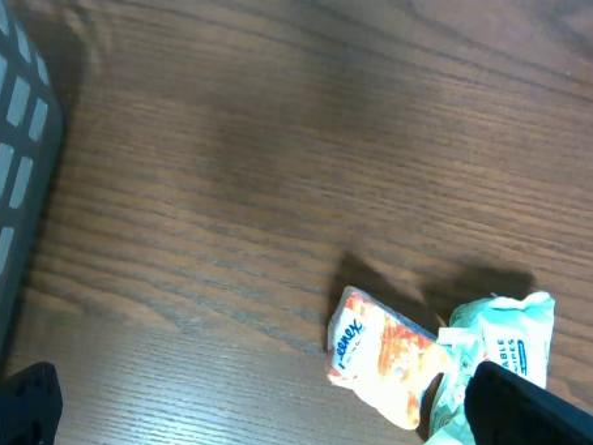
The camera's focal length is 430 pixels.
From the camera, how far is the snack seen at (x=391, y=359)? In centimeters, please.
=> approximately 21.6 centimeters
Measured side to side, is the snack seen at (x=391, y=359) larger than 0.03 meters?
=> yes
